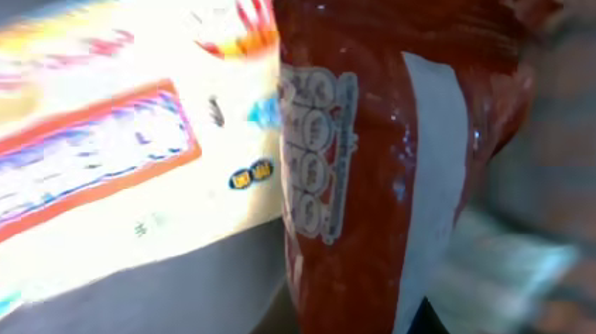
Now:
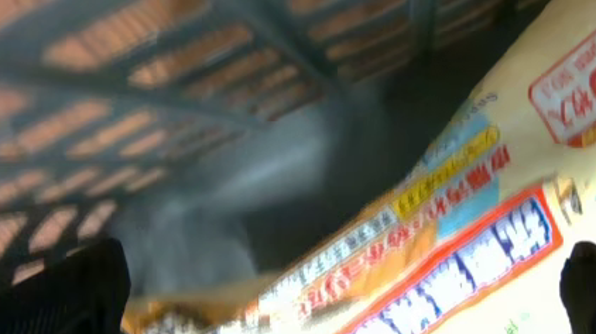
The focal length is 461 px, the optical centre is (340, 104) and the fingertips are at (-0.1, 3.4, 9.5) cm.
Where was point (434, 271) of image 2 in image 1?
[52, 138]
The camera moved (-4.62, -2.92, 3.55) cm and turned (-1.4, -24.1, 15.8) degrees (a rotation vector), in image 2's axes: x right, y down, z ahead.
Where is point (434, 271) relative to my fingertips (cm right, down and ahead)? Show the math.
Match in image 1: (52, 138)
Lens distortion: small
Without the rotation = (52, 138) rotated by (1.4, 24.1, -15.8) degrees = (289, 164)
Parallax in x = 289 - 434 = -145 px
Pixels from centre = 289 - 340 = -51 px
Depth = (focal length * move right - pixels from centre * move ahead) / parallax = (461 * (-4.62) - (-51) * 3.55) / (-145) = (-2129.82 - (-181.05)) / (-145) = -1948.77 / (-145) = 13.4 cm
Right of the camera = (x - centre x) * depth / focal length = (434 - 340) * 13.4 / 461 = 2.7 cm
Down from the camera = (y - centre y) * depth / focal length = (271 - 104) * 13.4 / 461 = 4.9 cm
From the fingertips = (right, down, depth) - fingertips = (2.7, 4.9, 13.4) - (-0.1, 3.4, 9.5) = (2.8, 1.5, 3.9) cm
Between the fingers? no
